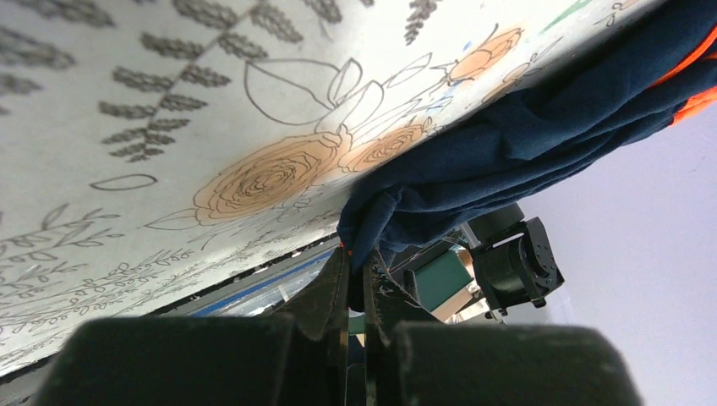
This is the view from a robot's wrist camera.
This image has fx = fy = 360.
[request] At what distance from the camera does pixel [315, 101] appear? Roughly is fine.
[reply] 6 centimeters
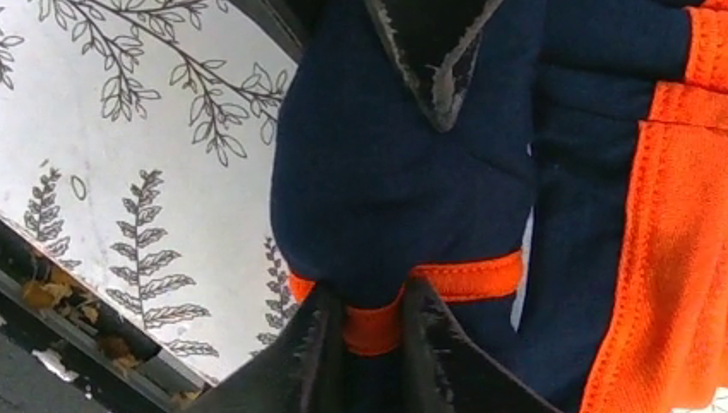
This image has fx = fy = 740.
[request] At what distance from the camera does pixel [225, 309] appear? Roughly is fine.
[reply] 17 centimeters
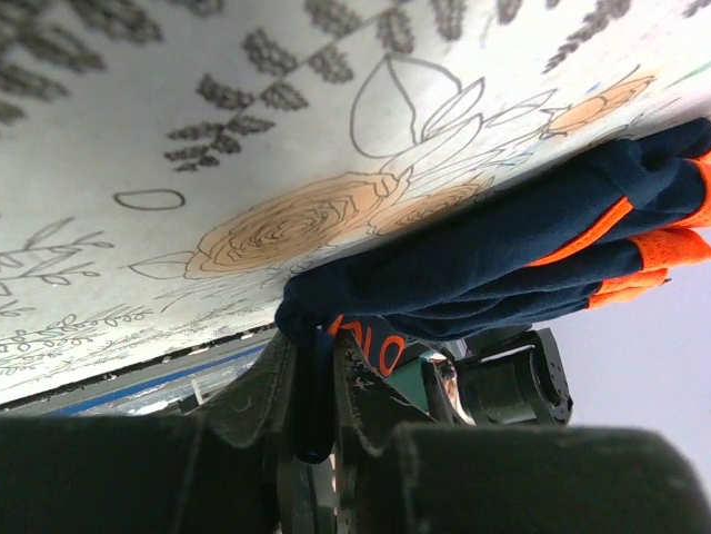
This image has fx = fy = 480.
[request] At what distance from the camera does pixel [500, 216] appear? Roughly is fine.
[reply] 12 centimeters
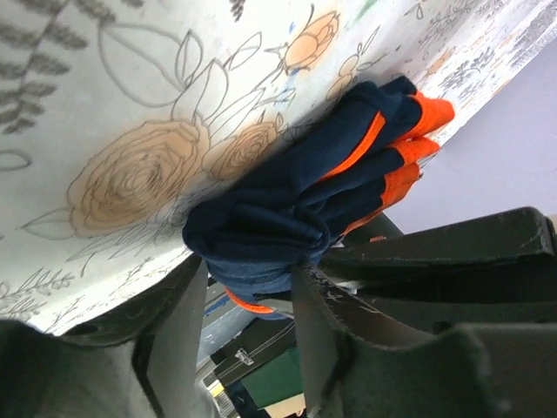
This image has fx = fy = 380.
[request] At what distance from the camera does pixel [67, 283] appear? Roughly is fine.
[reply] 11 centimeters
